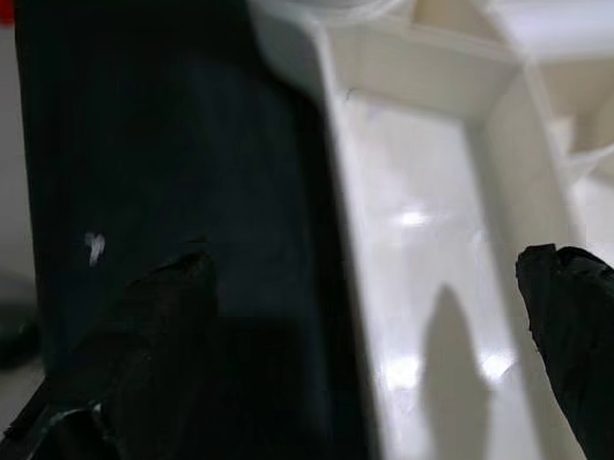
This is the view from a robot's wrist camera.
### Need depth of the point at <486, 84> from the camera. Tell me briefly.
It's 16.4 cm away.

### Is the point at <185, 312> nearer to the camera than the point at <123, 245>, or the other way round? Tell me briefly.
The point at <185, 312> is closer.

### What distance separates the point at <544, 301> from the camera? Tell me briefly.
8.9 cm.

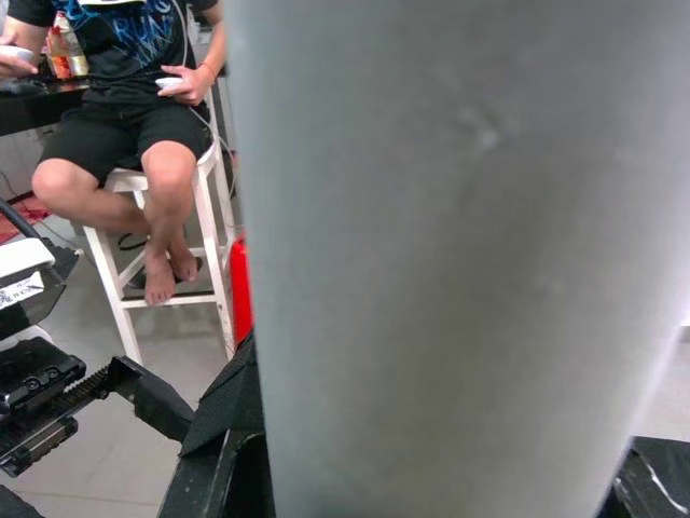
### Need depth of the point at <139, 175> from the camera. Tell me briefly.
It's 107.6 cm away.

### Is the point at <574, 342> nearer to the camera than the point at <111, 365>, or the other way round? Tell me briefly.
The point at <574, 342> is closer.

### What distance separates the point at <405, 119> from the camera? Tell me briefly.
4.0 cm.

